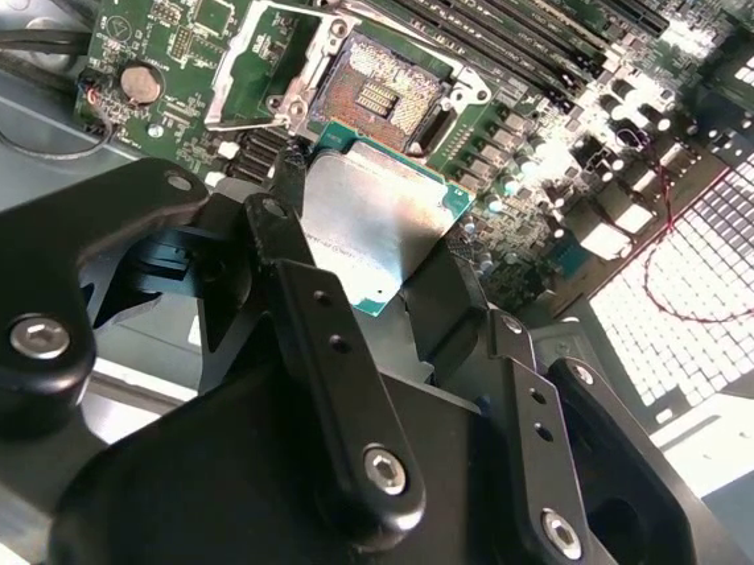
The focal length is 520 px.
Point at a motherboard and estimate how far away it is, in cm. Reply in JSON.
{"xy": [520, 66], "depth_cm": 26.3}
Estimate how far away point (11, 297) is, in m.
0.065
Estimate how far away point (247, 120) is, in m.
0.284
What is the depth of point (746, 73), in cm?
24.8
